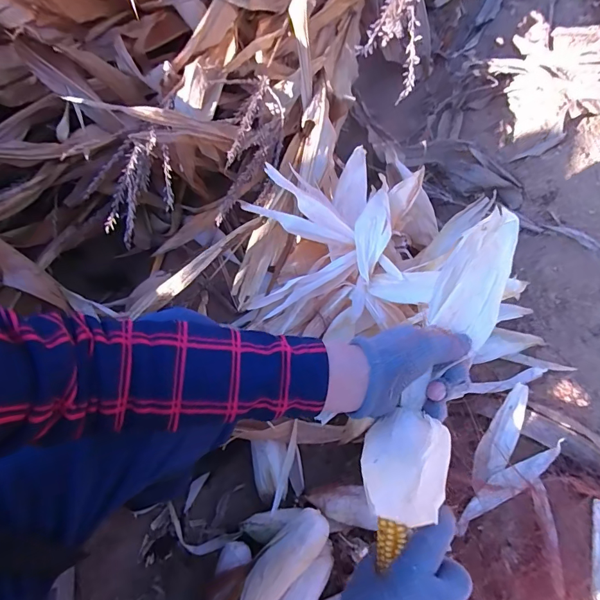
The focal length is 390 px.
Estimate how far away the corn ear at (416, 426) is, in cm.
32.9
